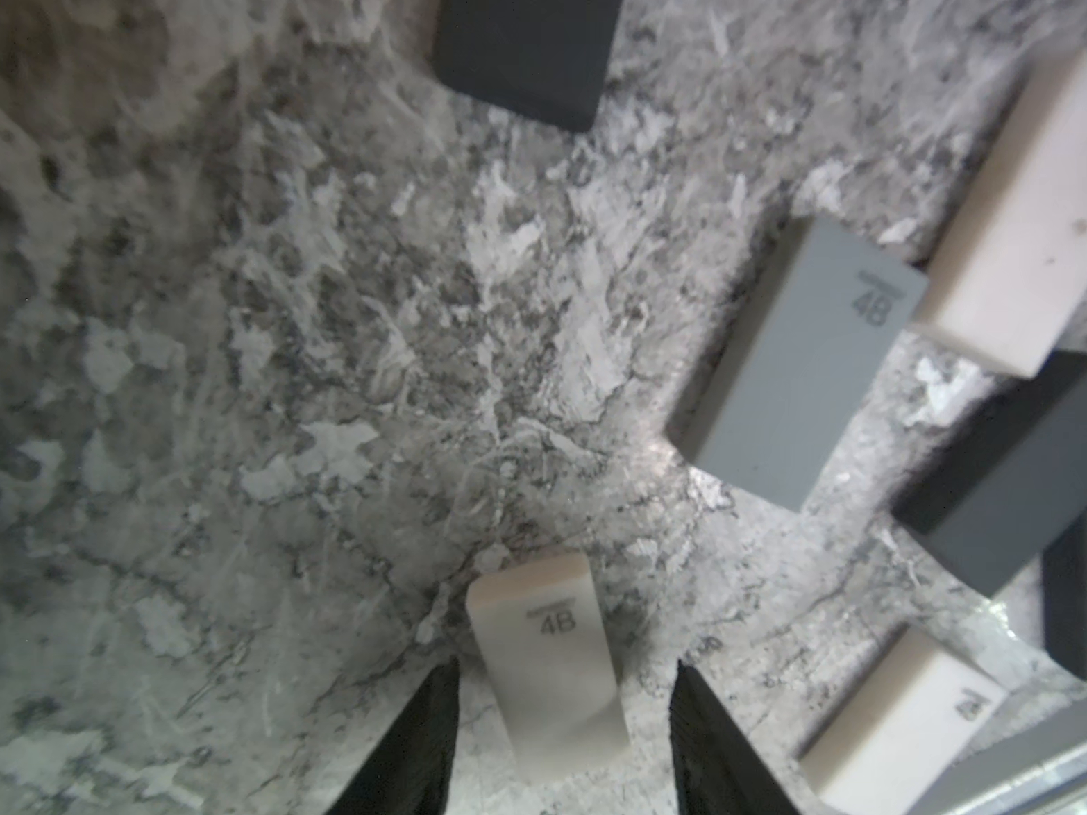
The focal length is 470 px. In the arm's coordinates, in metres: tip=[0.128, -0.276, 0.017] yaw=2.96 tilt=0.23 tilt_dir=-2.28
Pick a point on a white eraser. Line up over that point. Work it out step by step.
White eraser: at (927, 698)
Spot straight below the gripper: (556, 689)
Error right in the picture ≈ 0.083 m
Error up in the picture ≈ -0.009 m
Picture right, in the arm's axes = (cos(yaw), sin(yaw)) = (cos(2.96), sin(2.96)) = (-0.984, 0.181)
Picture up, in the arm's axes = (-sin(yaw), cos(yaw)) = (-0.181, -0.984)
Move = error right × picture right + error up × picture up = 0.083 × (-0.984, 0.181) + (-0.009) × (-0.181, -0.984) = (-0.080, 0.024) m
New position = tip + move = (0.128, -0.276) + (-0.080, 0.024) = (0.048, -0.252) m
Distance to move = √((-0.080)² + 0.024²) = 0.084 m
Lined up already (within 0.02 m)? 0.084 ≥ 0.02, so no
